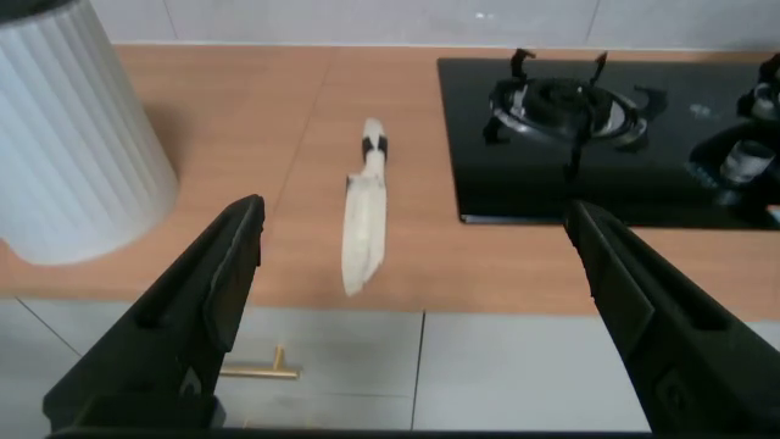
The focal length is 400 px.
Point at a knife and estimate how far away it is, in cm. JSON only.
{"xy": [365, 209], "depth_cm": 37.1}
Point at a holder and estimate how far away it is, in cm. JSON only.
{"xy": [73, 134], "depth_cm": 31.0}
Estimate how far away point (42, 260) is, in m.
0.343
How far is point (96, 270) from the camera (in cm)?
34.0
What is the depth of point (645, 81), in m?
0.595
